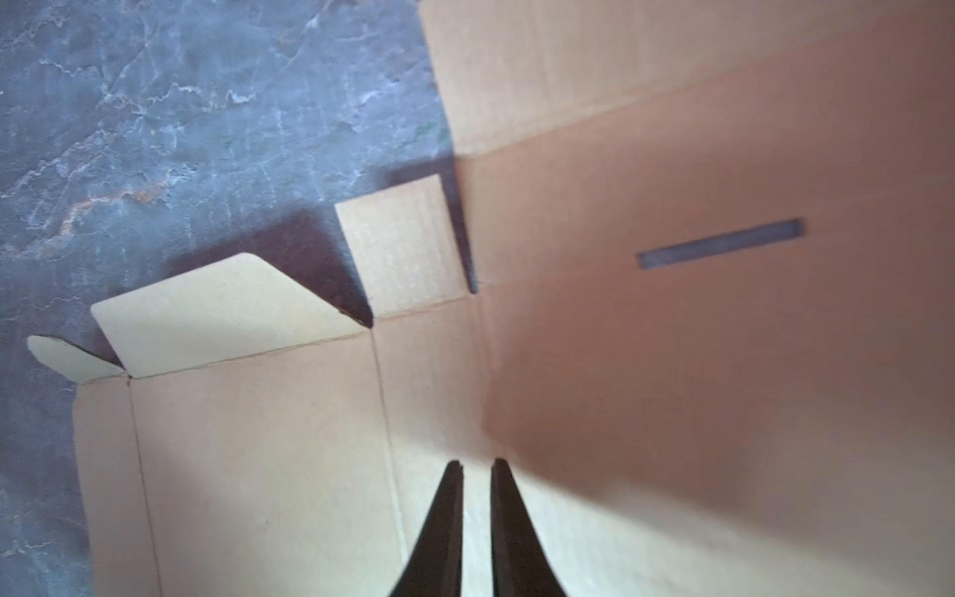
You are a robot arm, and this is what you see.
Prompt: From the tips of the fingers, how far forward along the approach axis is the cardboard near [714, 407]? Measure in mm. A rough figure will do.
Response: 8

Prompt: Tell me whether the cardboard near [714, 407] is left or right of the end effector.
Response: right

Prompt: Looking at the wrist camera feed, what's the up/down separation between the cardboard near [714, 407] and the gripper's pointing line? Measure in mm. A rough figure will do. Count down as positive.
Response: -17

